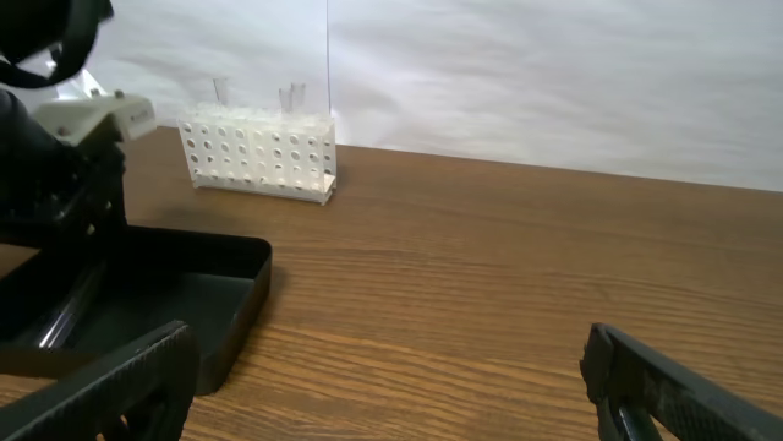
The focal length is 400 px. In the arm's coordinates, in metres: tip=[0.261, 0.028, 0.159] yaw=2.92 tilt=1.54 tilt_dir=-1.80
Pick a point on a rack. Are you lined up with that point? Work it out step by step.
Rack: at (261, 150)
Going straight down, the gripper lands: below the picture
Error right in the picture ≈ -0.154 m
Error up in the picture ≈ 0.378 m
Picture right, in the arm's axes = (cos(yaw), sin(yaw)) = (cos(2.92), sin(2.92)) = (-0.976, 0.220)
Picture up, in the arm's axes = (-sin(yaw), cos(yaw)) = (-0.220, -0.976)
Move = error right · picture right + error up · picture up = -0.154 · (-0.976, 0.220) + 0.378 · (-0.220, -0.976) = (0.067, -0.403) m
New position = tip + move = (0.261, 0.028) + (0.067, -0.403) = (0.328, -0.375) m
Distance to move = √(0.067² + (-0.403)²) = 0.409 m
Lined up (within 0.02 m)? 0.409 ≥ 0.02, so no
